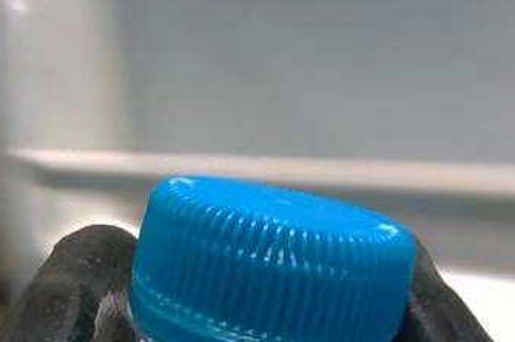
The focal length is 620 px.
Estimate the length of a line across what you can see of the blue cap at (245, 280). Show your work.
Actual size ≈ 3.0 cm
Edge pixels: (135, 256), (401, 315)
Size in pixels = √((401 − 135)² + (315 − 256)²) = 272 px
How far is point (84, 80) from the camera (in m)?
0.28
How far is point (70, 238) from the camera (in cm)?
8.3
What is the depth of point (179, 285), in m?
0.07
